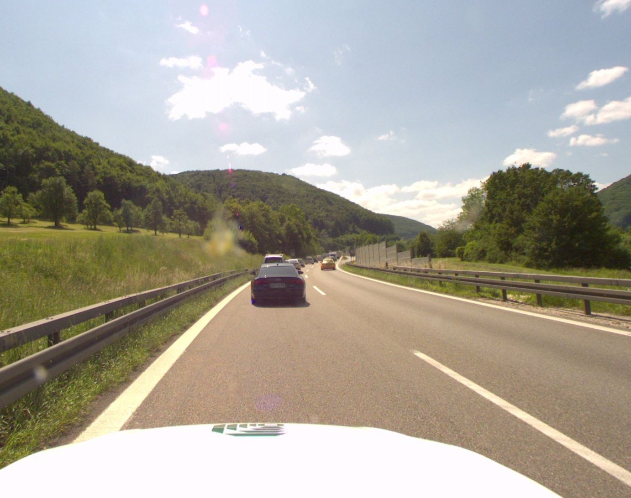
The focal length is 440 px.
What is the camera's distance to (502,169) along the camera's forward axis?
3237 inches

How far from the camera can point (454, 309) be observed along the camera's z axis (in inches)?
533

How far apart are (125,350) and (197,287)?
26.2 feet

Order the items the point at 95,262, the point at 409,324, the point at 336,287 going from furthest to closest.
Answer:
the point at 336,287 → the point at 95,262 → the point at 409,324

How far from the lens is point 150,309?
318 inches

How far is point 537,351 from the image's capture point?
7.79 metres

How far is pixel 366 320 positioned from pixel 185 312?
14.6 ft

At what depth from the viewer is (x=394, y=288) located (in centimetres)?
2273

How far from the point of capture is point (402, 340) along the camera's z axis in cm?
858

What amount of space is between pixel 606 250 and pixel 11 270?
61.4 meters

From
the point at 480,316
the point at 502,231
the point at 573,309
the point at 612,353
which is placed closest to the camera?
the point at 612,353

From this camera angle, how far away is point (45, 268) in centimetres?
1513

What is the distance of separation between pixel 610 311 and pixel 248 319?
956cm

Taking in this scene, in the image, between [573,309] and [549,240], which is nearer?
[573,309]

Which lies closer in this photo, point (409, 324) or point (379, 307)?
point (409, 324)

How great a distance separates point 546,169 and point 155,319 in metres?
79.2

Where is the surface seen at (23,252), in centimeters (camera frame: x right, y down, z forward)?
(-1136, 13, 1559)

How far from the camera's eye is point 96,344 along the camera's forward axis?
17.0ft

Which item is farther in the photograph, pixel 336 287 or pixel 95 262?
pixel 336 287

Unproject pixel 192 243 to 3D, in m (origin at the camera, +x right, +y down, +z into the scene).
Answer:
(-14.53, -0.57, 50.00)

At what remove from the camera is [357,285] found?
26.4m

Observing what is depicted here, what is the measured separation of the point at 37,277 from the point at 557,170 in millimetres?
81076

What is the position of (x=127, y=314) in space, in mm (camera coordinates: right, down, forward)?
(-3330, 1150, 7360)
